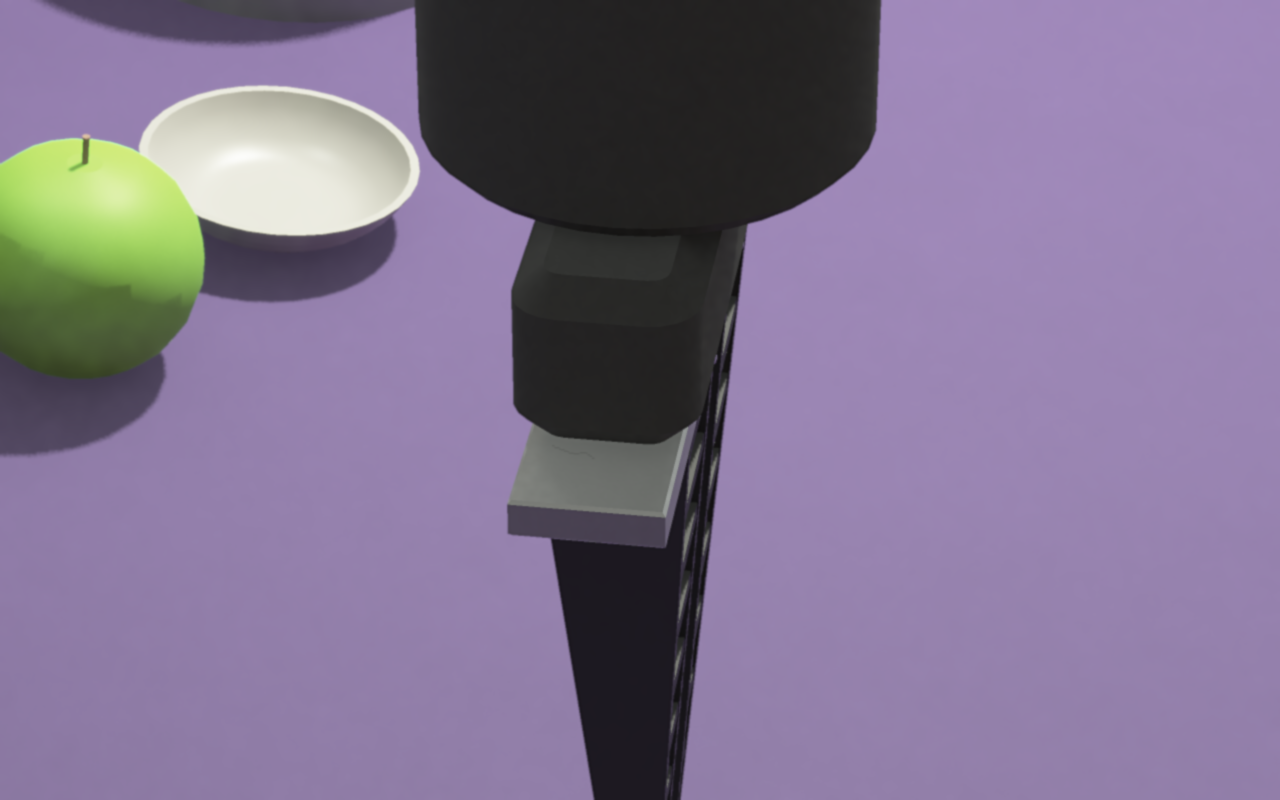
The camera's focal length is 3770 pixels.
Distance, the bowl at (283, 166) to the surface at (138, 348)? In metres, please. Format: JSON
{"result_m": 0.16}
Checking: how far is the surface at (169, 300) from the surface at (20, 358)? In metres, please. Format: JSON
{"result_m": 0.05}
how far is the surface at (168, 215) from the surface at (68, 113) in real life
In metres, please. Format: JSON
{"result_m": 0.18}
